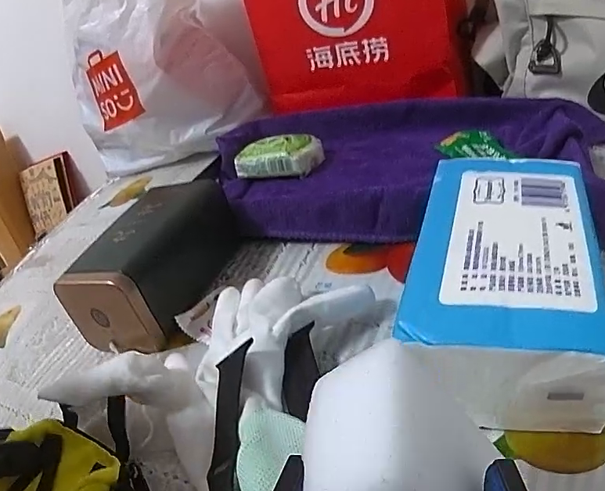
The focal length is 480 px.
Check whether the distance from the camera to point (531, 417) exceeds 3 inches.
Yes.
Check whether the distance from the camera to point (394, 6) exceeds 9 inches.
Yes.
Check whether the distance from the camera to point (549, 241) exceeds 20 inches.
No.
